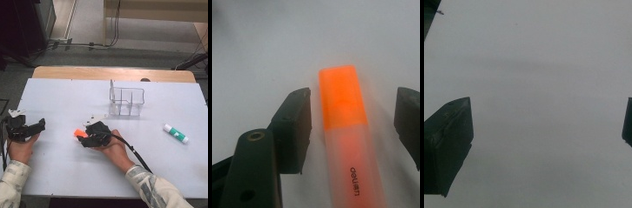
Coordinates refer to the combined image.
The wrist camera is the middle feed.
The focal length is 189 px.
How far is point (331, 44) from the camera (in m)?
0.15
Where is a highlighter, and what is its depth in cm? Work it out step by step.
Position in the image: (347, 130)
Endpoints: (325, 141), (371, 135)
Apparent size = sqrt((371 - 325)^2 + (141 - 135)^2) = 46 px
True size ≈ 2.6 cm
Depth = focal length * true size / apparent size = 189 * 2.6 / 46 = 10.7 cm
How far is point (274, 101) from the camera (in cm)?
12.7
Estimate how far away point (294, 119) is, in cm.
7.1
